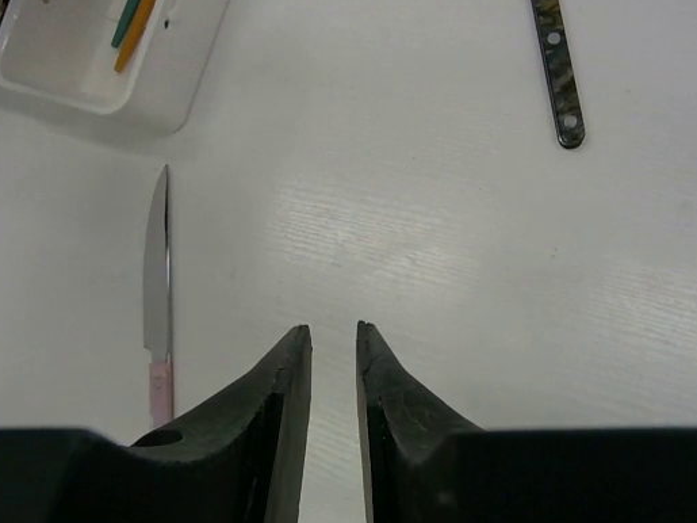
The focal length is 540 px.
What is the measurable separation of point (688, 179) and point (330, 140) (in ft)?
0.603

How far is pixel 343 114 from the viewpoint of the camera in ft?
1.009

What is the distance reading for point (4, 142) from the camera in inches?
14.77

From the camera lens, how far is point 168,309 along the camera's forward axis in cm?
32.0

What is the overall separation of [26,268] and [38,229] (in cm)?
2.7

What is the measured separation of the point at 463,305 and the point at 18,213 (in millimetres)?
303

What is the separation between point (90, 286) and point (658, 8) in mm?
358

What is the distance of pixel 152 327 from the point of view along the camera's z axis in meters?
0.322

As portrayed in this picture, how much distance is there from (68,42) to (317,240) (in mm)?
204

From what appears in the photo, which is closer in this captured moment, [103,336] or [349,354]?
[349,354]

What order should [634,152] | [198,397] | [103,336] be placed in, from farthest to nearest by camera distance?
[103,336], [198,397], [634,152]

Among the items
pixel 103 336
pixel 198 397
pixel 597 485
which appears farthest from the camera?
pixel 103 336

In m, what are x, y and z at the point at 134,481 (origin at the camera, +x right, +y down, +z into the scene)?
(-0.016, 0.016, 0.038)

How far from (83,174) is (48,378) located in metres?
0.134

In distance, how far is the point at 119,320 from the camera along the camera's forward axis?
0.329 m

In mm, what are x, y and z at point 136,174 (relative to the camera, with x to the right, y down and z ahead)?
(-135, -55, 341)

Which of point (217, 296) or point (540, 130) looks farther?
point (217, 296)

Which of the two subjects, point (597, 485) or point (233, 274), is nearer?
point (597, 485)

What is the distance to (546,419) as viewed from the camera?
0.256 metres

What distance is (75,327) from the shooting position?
337 millimetres

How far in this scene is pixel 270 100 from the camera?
322mm

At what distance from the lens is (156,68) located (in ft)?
0.956

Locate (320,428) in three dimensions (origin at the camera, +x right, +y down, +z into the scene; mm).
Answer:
(-15, 90, 285)
